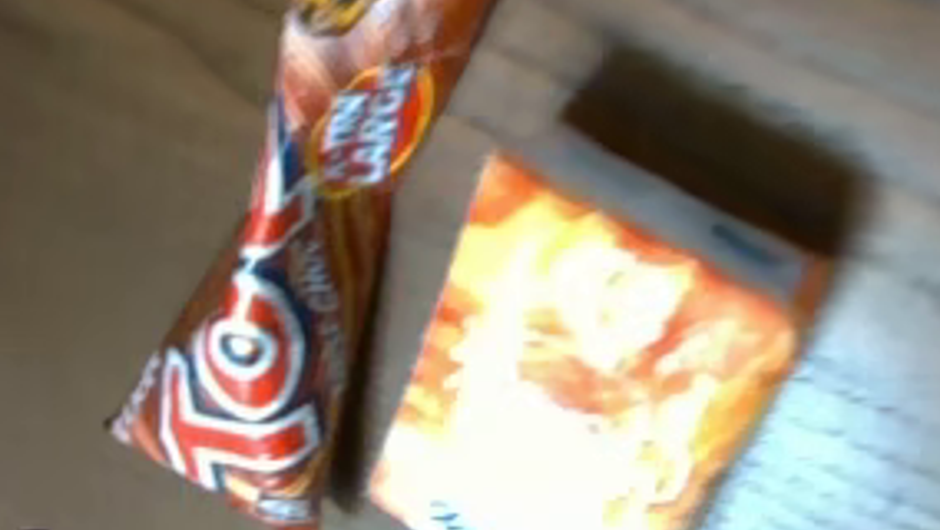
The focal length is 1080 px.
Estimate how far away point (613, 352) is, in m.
0.158
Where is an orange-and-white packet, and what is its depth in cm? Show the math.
Location: (620, 319)
Opposite edges: (433, 318), (726, 465)
Apparent span = sqrt((726 - 433)**2 + (465 - 318)**2) = 328 px
Real span ~ 5.1 cm
Depth = focal length * real span / apparent span = 1080 * 5.1 / 328 = 16.8 cm
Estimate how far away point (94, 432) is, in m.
0.261
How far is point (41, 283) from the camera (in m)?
0.253
